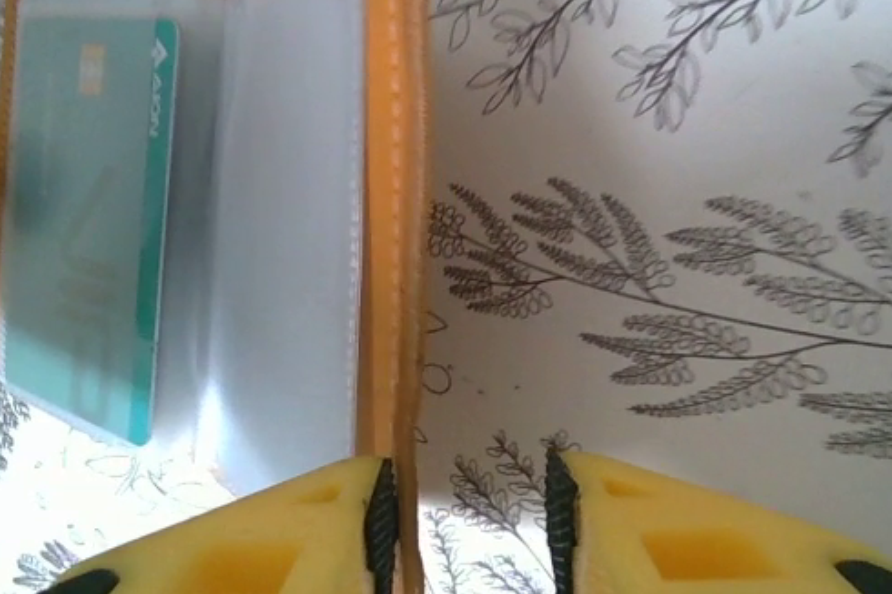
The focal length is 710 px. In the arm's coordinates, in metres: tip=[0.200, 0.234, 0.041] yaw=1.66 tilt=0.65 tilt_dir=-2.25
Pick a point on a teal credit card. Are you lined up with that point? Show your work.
Teal credit card: at (95, 81)
Going straight down, the gripper lands at: (555, 426)
Offset right in the image: about -0.092 m
Offset up in the image: about 0.064 m
Image right, in the arm's axes = (cos(yaw), sin(yaw)) = (cos(1.66), sin(1.66)) = (-0.089, 0.996)
Image up, in the arm's axes = (-sin(yaw), cos(yaw)) = (-0.996, -0.089)
Move = offset right * image right + offset up * image up = -0.092 * (-0.089, 0.996) + 0.064 * (-0.996, -0.089) = (-0.056, -0.097) m
Target = tip + move = (0.200, 0.234) + (-0.056, -0.097) = (0.144, 0.137) m
Length of the move = sqrt((-0.056)^2 + (-0.097)^2) = 0.112 m
Lined up (within 0.02 m)? 0.112 >= 0.02, so no
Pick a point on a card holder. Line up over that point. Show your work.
Card holder: at (293, 281)
Going straight down, the gripper lands at: (555, 426)
Offset right in the image: about -0.035 m
Offset up in the image: about 0.025 m
Image right, in the arm's axes = (cos(yaw), sin(yaw)) = (cos(1.66), sin(1.66)) = (-0.089, 0.996)
Image up, in the arm's axes = (-sin(yaw), cos(yaw)) = (-0.996, -0.089)
Move = offset right * image right + offset up * image up = -0.035 * (-0.089, 0.996) + 0.025 * (-0.996, -0.089) = (-0.022, -0.037) m
Target = tip + move = (0.200, 0.234) + (-0.022, -0.037) = (0.178, 0.197) m
Length of the move = sqrt((-0.022)^2 + (-0.037)^2) = 0.043 m
Already lined up (within 0.02 m)? 0.043 >= 0.02, so no
